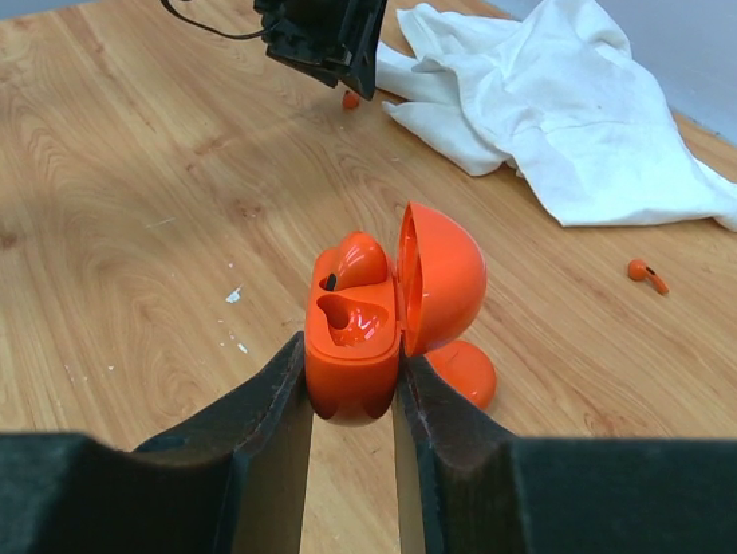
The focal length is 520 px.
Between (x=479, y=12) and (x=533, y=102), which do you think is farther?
(x=479, y=12)

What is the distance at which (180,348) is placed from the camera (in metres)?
0.328

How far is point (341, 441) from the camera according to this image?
29.5cm

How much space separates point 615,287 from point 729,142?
25.4cm

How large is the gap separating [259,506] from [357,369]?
0.121 ft

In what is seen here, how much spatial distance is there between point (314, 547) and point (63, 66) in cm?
51.6

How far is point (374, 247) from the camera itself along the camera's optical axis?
12.6 cm

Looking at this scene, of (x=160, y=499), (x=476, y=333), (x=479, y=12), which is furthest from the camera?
(x=479, y=12)

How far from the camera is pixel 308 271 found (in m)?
0.372

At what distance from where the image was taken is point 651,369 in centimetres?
33.5

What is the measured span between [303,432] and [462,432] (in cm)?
4.8

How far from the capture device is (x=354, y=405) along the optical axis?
4.31 inches

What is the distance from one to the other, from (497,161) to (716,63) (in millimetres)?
281

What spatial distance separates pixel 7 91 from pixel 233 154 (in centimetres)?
23.7

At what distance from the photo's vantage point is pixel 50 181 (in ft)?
1.367

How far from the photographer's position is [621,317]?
1.181ft

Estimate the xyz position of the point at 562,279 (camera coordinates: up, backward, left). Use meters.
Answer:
(-0.002, -0.380, -0.142)

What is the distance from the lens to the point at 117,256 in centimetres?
37.1

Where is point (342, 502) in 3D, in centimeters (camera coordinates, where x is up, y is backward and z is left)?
(-11.9, -27.4, 1.4)

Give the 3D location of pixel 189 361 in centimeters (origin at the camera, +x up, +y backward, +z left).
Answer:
(-5.2, -32.2, 11.0)

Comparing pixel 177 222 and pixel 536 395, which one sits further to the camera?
pixel 177 222

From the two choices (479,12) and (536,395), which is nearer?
(536,395)

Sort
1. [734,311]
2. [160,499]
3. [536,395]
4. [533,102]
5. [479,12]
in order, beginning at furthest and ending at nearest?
[479,12]
[533,102]
[734,311]
[536,395]
[160,499]
